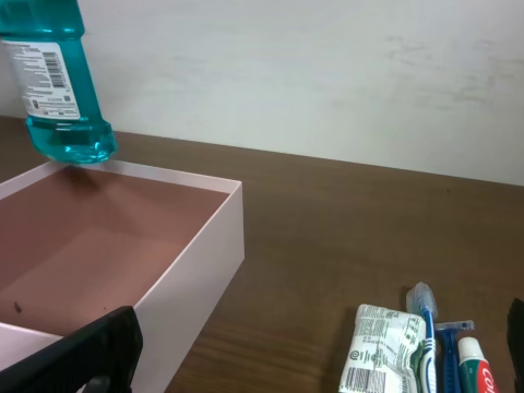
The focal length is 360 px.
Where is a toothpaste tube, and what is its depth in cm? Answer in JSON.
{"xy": [474, 367], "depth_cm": 25.6}
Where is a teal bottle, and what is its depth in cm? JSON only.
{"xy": [37, 26], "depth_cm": 24.6}
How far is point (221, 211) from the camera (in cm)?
30.2
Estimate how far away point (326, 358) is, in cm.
28.0
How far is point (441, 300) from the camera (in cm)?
34.6
